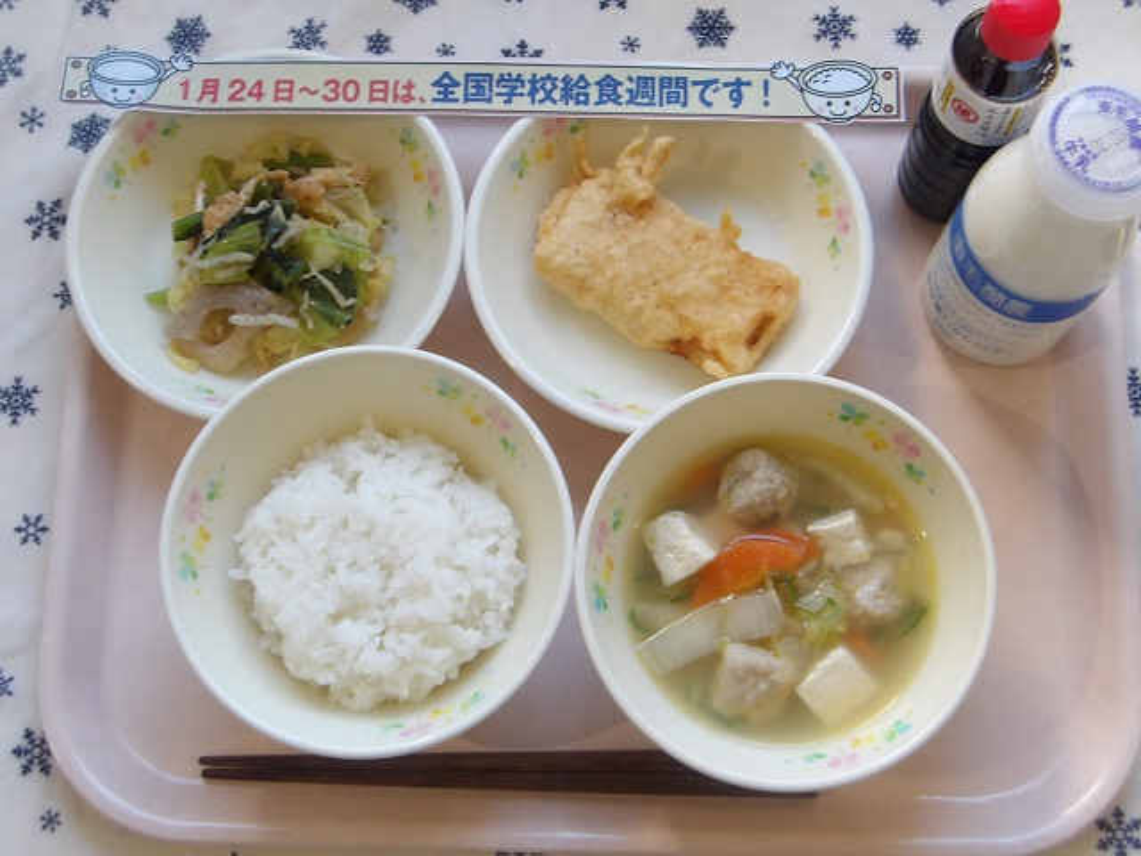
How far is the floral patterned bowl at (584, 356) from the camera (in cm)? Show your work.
Opposite edges: (464, 275), (873, 275)
Actual span ≈ 14.5 cm
Span in the image = 873 - 464 = 409 px
Focal length ≈ 1750 px
Distance = focal length · actual span / span in the image = 1750 · 14.5 / 409 = 62.0 cm
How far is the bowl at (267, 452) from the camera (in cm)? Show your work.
Opposite edges: (157, 556), (573, 556)
Actual span ≈ 13.9 cm
Span in the image = 573 - 157 = 416 px
Distance = focal length · actual span / span in the image = 1750 · 13.9 / 416 = 58.5 cm
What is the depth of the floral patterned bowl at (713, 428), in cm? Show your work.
Opposite edges: (574, 581), (996, 581)
Actual span ≈ 14.1 cm
Span in the image = 996 - 574 = 422 px
Distance = focal length · actual span / span in the image = 1750 · 14.1 / 422 = 58.5 cm
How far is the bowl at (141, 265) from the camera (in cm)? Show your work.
Opposite edges: (66, 260), (462, 260)
Actual span ≈ 14.1 cm
Span in the image = 462 - 66 = 396 px
Distance = focal length · actual span / span in the image = 1750 · 14.1 / 396 = 62.3 cm
